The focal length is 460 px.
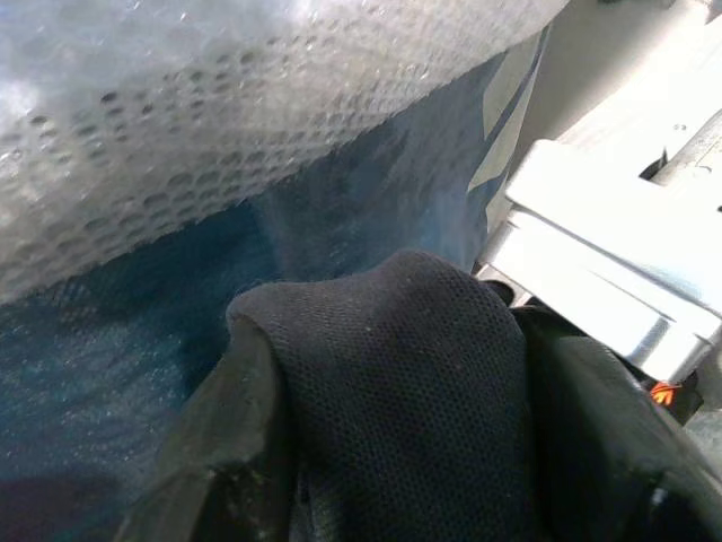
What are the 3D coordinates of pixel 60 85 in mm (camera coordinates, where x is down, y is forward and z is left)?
(-35, 86, 58)

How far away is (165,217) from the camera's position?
14.0 cm

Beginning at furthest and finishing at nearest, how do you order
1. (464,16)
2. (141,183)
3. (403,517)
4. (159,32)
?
1. (464,16)
2. (141,183)
3. (159,32)
4. (403,517)

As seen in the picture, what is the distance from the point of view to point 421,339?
0.241ft

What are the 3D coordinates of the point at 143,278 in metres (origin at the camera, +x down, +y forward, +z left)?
(0.003, 0.157, 0.076)

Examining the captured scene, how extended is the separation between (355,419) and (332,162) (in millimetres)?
139

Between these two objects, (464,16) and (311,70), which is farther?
(464,16)

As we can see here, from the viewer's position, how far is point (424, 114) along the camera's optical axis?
223mm

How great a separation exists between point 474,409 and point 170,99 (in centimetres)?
9.6

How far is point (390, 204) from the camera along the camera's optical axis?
25.7cm

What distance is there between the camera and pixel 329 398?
0.071 metres

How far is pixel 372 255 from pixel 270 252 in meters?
0.087

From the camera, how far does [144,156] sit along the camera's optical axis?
0.115 m

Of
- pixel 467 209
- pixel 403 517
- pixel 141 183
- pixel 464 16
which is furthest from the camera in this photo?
pixel 467 209

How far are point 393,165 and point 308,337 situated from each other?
0.173 metres

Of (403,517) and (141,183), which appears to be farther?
(141,183)

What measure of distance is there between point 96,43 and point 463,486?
0.100 metres

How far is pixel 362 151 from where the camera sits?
0.667 feet

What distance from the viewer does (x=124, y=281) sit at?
15.2cm

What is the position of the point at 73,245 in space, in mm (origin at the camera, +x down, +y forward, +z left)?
(-7, 121, 77)

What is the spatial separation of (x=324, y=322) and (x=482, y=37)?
17.4 centimetres

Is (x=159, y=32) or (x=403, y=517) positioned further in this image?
(x=159, y=32)

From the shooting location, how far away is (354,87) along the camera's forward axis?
158 mm
